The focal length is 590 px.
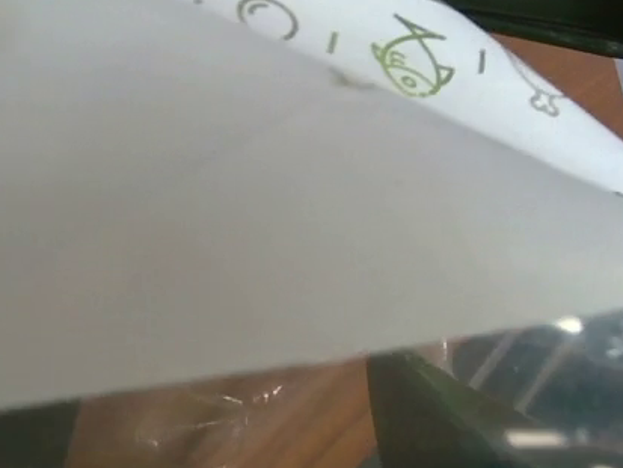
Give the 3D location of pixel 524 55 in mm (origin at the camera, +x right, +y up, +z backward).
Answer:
(129, 109, -374)

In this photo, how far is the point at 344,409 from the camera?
0.238m

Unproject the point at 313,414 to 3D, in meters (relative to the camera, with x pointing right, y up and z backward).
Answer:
(0.000, -0.069, -0.225)

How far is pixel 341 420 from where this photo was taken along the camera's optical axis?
23.6 centimetres

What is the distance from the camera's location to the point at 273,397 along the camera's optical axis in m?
0.212

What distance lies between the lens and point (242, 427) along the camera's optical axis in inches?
7.91

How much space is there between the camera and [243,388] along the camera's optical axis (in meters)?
0.203

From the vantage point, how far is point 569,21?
0.488 ft

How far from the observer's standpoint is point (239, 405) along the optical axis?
200 mm

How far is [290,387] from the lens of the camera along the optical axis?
0.715 ft

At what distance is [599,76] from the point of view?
456 mm
